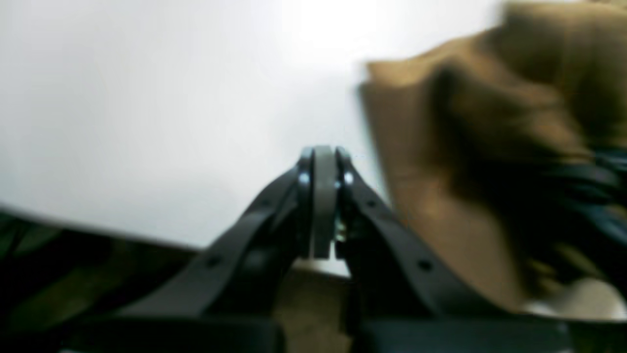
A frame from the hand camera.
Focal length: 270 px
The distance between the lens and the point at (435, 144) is 17 cm.
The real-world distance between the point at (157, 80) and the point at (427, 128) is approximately 17 cm.
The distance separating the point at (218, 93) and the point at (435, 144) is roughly 14 cm.
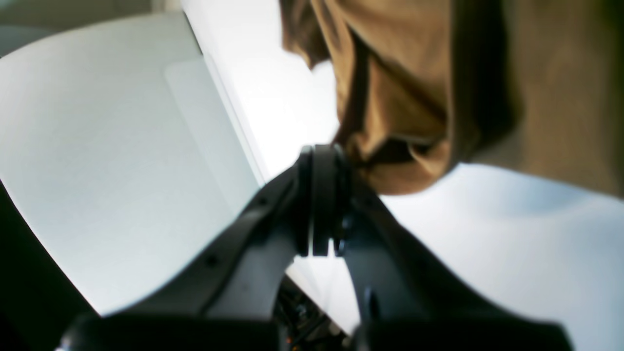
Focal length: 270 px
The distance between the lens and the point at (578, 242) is 14 cm.
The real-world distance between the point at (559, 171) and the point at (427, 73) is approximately 8 cm.
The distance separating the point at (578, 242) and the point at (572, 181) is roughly 6 cm.
